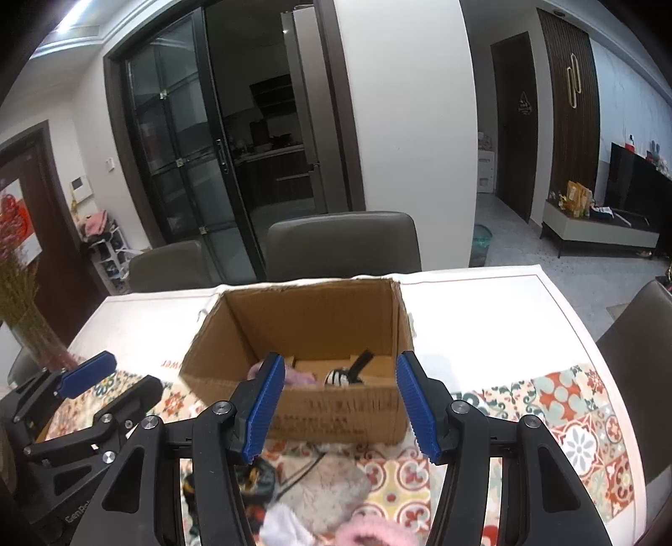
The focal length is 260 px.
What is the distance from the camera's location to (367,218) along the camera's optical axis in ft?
1.892

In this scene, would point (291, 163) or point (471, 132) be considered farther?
point (291, 163)

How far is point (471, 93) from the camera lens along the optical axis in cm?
82.5

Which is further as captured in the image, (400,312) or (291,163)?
(291,163)

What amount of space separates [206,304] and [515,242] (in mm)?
2369

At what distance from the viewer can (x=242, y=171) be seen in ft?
9.998

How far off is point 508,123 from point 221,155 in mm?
3032

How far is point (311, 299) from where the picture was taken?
0.328 metres

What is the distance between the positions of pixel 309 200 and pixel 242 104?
1.688 m

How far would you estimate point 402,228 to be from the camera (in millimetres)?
562

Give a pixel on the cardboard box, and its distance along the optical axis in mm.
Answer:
(310, 319), 347 mm

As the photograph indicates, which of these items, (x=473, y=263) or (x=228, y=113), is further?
(x=228, y=113)

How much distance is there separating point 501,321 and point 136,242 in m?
2.232

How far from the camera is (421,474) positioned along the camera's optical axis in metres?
0.240

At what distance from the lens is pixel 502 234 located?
2.028 meters

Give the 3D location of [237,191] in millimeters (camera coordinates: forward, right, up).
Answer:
(1367, -601, 576)

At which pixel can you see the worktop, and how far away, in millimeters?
(504,319), 403 millimeters

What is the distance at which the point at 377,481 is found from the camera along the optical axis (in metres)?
0.243

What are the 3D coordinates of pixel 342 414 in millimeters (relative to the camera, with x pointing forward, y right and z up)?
(220, 2, -115)
